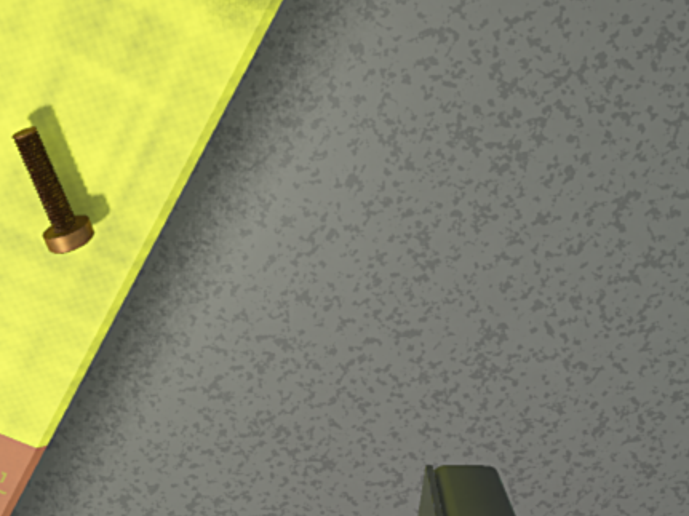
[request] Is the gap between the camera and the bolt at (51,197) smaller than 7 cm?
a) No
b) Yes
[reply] a)
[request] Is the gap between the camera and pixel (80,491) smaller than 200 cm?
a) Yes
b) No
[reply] a)
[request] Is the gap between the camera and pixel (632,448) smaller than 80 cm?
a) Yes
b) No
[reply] b)
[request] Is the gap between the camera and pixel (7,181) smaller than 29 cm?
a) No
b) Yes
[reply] b)
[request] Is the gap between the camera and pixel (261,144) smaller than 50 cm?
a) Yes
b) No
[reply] b)
